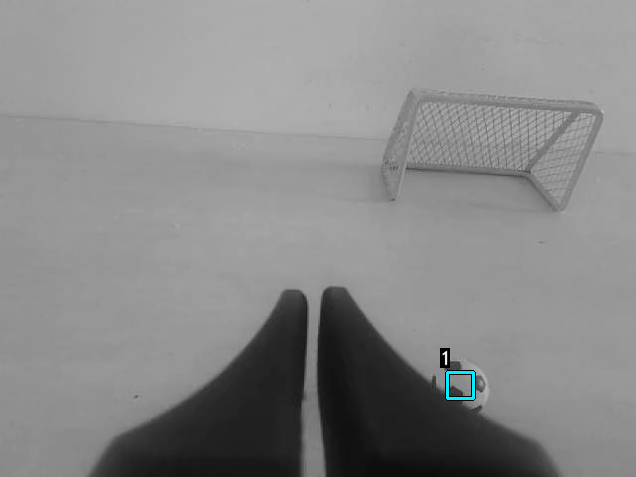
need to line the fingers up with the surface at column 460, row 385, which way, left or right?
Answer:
right
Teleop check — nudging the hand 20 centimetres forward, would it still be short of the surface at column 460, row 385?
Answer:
no
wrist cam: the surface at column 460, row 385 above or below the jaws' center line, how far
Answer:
13.3 centimetres down
